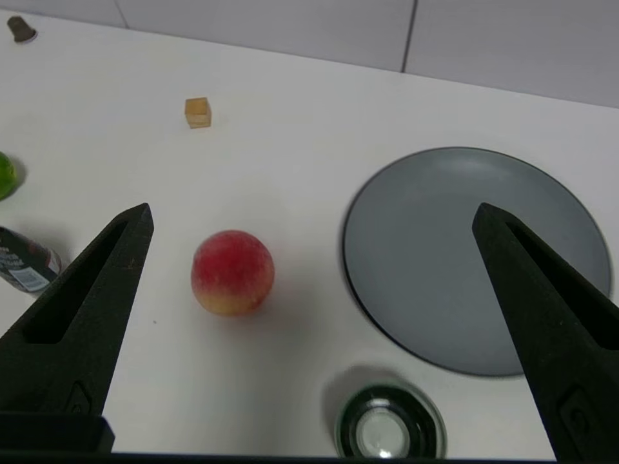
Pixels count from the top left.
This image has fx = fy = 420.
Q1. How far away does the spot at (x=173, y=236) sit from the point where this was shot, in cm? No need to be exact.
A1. ~43 cm

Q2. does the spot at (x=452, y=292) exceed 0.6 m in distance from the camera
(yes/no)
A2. no

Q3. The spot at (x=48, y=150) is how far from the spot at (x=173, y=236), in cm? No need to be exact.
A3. ~21 cm

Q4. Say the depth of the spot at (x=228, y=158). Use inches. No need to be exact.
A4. ~19 in

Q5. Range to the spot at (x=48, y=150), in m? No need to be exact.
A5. ~0.49 m

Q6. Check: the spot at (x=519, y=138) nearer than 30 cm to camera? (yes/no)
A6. no

